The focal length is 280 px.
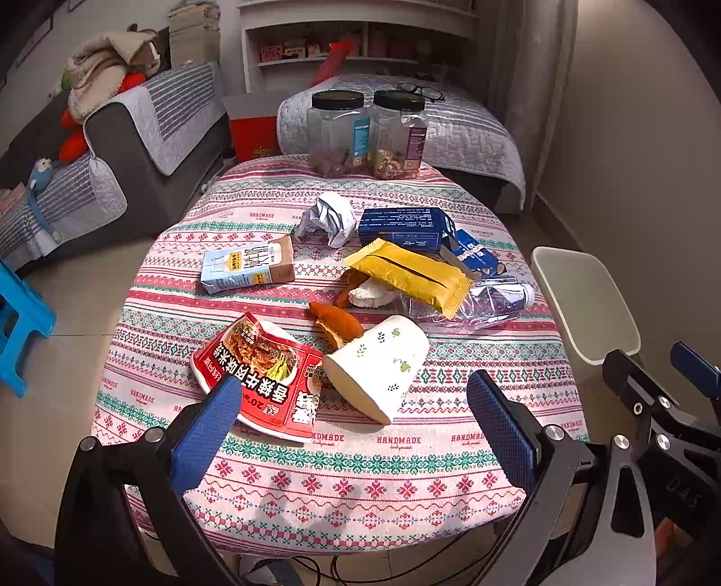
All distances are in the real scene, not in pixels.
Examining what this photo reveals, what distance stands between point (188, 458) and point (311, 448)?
0.187 metres

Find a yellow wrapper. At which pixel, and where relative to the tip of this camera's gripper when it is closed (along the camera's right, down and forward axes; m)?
[410,275], offset (0.057, -0.058, 0.152)

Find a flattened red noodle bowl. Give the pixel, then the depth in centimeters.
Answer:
(261, 378), 22.4 centimeters

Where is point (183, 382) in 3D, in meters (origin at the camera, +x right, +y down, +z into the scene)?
(-0.189, 0.093, 0.253)

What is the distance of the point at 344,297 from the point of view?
0.310m

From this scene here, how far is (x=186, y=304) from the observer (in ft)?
1.023

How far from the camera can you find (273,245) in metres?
0.330

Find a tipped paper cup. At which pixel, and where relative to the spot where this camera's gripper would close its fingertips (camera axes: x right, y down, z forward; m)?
(378,365), offset (0.019, 0.020, 0.089)

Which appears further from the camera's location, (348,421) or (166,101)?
(166,101)

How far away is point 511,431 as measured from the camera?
7.1 cm

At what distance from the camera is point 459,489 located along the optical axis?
20.0 cm

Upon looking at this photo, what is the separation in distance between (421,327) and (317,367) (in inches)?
5.00

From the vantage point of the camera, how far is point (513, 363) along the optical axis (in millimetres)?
278

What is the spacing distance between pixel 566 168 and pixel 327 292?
0.958m

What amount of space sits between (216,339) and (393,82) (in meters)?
0.865

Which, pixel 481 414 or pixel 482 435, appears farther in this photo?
pixel 482 435

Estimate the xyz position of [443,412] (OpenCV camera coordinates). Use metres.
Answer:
(0.087, 0.113, 0.248)

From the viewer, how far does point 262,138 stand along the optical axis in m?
0.788

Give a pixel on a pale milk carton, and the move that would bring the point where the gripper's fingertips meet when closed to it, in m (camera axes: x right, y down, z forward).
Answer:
(248, 268), offset (-0.127, -0.070, 0.182)

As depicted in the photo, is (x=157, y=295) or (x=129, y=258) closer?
(x=157, y=295)

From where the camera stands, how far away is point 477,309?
0.986ft
